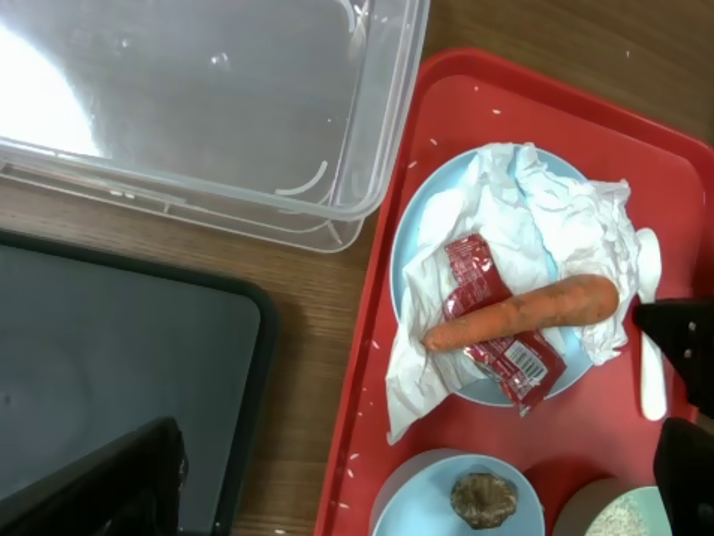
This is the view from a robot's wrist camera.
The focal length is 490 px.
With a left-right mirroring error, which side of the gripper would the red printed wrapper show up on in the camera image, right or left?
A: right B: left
B
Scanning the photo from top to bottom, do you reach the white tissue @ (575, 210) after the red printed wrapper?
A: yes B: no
B
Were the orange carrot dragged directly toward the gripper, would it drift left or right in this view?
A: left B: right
A
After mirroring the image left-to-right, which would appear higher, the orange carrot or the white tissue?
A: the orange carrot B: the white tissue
B
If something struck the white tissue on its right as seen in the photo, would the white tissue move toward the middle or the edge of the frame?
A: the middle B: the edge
A
